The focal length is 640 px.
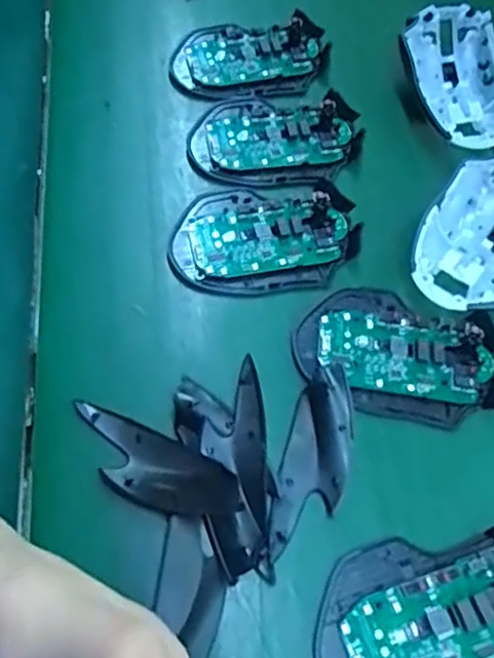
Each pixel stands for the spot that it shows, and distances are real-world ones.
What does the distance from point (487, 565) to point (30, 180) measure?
1.099ft

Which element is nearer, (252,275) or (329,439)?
(329,439)

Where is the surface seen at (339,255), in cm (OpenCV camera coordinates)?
(5.6, -4.6, 39.2)

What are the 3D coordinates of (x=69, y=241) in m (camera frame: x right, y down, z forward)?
(-0.116, -0.057, 0.404)

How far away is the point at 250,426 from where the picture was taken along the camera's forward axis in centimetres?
33.4

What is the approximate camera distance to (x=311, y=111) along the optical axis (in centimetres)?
42.4

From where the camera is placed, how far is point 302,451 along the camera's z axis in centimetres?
34.5

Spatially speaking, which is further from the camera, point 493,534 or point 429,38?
point 429,38

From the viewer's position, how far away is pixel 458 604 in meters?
0.319

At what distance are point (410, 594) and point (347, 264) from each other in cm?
18.0

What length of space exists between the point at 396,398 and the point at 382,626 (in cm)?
11.0

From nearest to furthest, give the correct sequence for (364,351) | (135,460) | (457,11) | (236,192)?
(135,460) → (364,351) → (236,192) → (457,11)

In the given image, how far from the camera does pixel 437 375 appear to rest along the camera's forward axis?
365 mm

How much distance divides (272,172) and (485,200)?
5.34 inches

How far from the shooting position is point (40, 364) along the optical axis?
0.358 meters

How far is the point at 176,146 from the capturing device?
0.424m

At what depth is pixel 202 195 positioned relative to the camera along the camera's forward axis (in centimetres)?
40.2

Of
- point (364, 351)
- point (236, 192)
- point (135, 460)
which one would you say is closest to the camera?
point (135, 460)

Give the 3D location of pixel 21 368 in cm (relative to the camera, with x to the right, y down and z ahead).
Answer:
(-12.7, 2.1, 35.4)

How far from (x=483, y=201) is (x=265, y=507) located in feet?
0.770

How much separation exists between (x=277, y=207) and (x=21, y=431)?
19.9 cm

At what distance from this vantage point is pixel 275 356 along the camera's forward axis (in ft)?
1.191
